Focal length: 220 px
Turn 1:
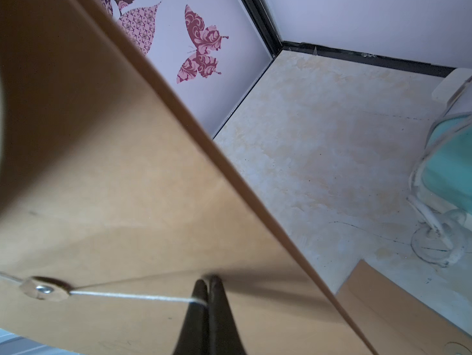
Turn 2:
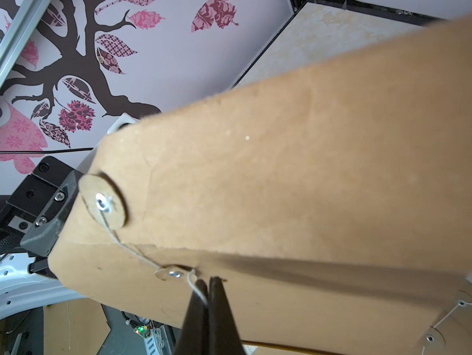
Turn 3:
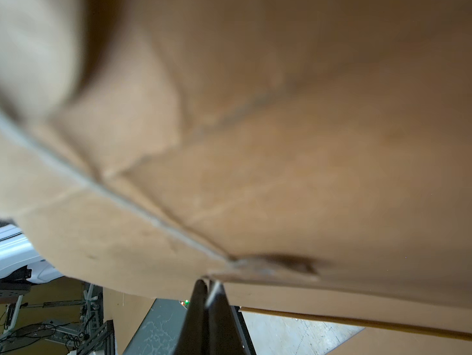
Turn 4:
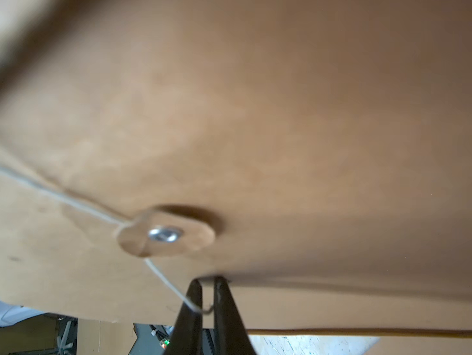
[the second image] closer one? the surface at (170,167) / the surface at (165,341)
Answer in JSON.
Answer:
{"answer": "surface at (170,167)"}
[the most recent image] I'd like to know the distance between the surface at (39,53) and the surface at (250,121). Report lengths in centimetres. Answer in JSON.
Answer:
{"answer_cm": 3.8}
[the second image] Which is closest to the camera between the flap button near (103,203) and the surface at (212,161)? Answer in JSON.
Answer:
{"answer": "surface at (212,161)"}
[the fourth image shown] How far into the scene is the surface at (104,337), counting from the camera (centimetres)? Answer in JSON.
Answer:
{"answer_cm": 60.4}
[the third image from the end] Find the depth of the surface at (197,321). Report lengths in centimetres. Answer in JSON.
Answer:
{"answer_cm": 6.9}
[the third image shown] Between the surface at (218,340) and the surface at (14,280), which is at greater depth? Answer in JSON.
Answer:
{"answer": "surface at (14,280)"}
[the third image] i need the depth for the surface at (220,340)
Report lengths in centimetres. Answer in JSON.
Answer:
{"answer_cm": 6.4}
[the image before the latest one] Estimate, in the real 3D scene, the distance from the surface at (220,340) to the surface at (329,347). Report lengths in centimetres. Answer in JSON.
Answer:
{"answer_cm": 33.6}
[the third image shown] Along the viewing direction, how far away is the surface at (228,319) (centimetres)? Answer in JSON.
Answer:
{"answer_cm": 7.0}
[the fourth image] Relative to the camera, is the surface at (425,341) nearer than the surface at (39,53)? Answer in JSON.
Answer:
{"answer": false}
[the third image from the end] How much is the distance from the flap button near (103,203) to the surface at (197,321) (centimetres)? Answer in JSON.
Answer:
{"answer_cm": 5.6}
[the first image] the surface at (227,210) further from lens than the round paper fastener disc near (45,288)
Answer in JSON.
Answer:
{"answer": false}
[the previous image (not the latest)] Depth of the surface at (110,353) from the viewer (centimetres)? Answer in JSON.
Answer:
{"answer_cm": 64.8}
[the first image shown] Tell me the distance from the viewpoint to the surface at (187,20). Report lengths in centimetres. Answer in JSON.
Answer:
{"answer_cm": 52.8}
